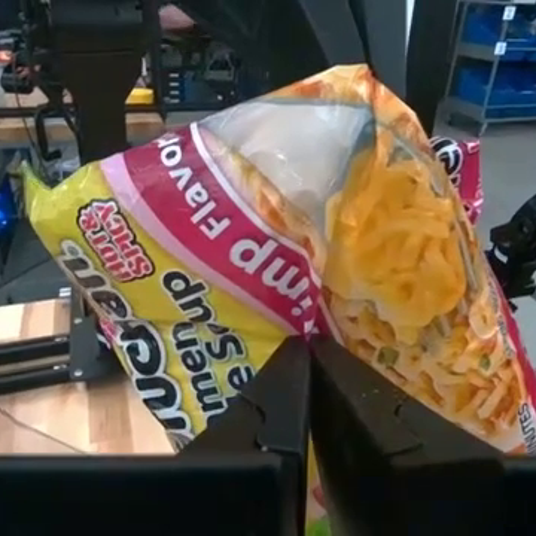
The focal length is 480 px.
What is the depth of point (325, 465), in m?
0.086
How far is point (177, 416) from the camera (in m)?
0.107
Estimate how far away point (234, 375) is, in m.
0.104
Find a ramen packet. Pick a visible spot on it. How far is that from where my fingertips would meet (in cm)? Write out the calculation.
Where the fingertips would meet: pixel (312, 357), depth ≈ 11.0 cm
Ramen packet: pixel (270, 228), depth ≈ 9.4 cm
Forward = object depth − fingertip depth = 9.4 − 11.0 = -1.6 cm
Right of the fingertips ≈ -1.0 cm
Down from the fingertips ≈ -2.8 cm
Total distance = √(forward² + right² + down²) = √((-1.6)² + (-1.0)² + (-2.8)²) = 3.4 cm
